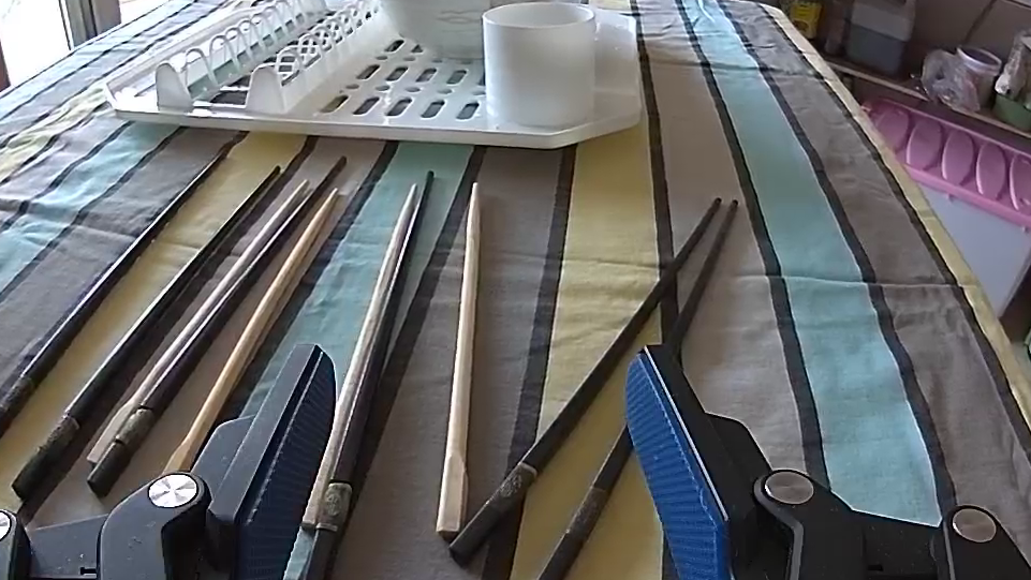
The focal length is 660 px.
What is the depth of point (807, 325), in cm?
25.3
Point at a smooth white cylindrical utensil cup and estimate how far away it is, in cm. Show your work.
Position in the image: (538, 48)
Endpoints: (484, 64), (595, 64)
Size in pixels = 595 - 484 = 111 px
Physical size ≈ 6.5 cm
Depth = focal length * physical size / size in pixels = 660 * 6.5 / 111 = 38.6 cm
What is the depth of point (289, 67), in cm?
50.0
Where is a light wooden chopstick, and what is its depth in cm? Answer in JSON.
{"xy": [455, 485], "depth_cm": 19.2}
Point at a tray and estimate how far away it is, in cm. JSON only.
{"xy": [192, 73], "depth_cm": 44.0}
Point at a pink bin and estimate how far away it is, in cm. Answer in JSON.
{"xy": [991, 194], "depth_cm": 104.3}
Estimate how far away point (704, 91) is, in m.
0.466
